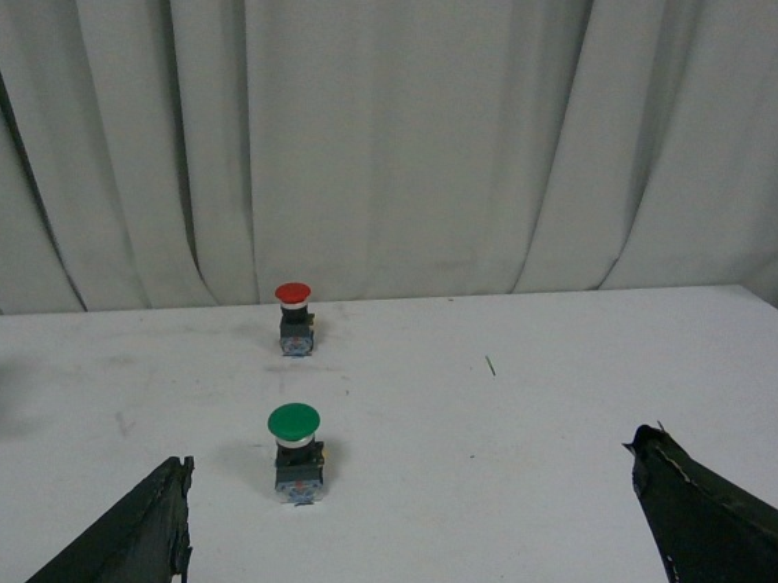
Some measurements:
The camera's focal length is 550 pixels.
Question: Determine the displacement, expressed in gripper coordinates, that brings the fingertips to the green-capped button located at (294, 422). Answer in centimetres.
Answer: 4.7 centimetres to the left / 18.9 centimetres down / 24.3 centimetres forward

